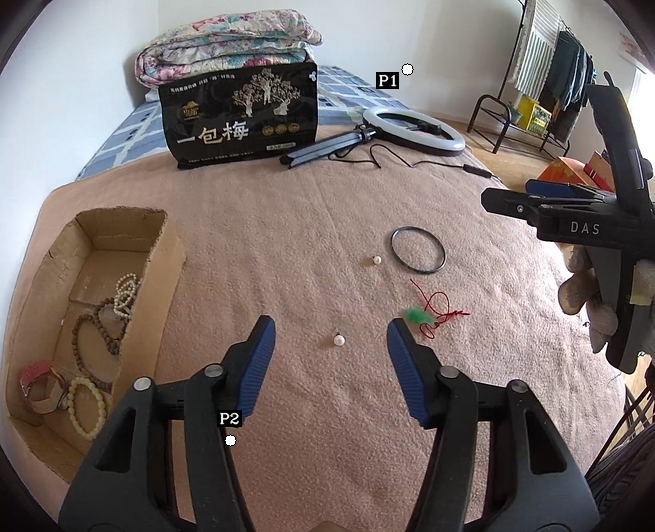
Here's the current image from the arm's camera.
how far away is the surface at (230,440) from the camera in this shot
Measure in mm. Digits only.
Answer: 142
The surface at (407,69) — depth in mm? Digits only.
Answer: 1319
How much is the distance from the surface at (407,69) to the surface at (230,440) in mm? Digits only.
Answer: 1957
